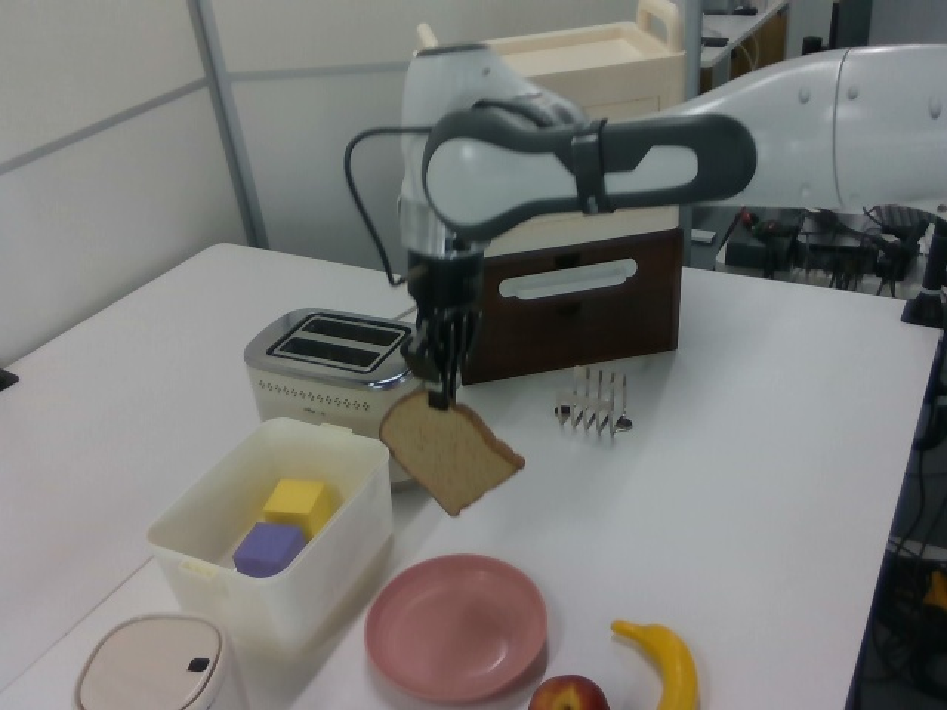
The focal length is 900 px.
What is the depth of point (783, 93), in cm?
61.8
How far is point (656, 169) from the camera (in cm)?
63.5
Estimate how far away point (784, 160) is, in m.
0.622
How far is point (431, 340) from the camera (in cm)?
89.8
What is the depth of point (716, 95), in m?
0.637
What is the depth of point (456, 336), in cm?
92.5
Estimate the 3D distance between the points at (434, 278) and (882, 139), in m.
0.412
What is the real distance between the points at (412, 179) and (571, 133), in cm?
21.3
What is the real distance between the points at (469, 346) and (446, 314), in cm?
7.5
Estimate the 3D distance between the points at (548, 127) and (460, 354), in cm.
29.0
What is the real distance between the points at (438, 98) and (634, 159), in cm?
21.5
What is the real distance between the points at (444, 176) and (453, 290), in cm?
18.6
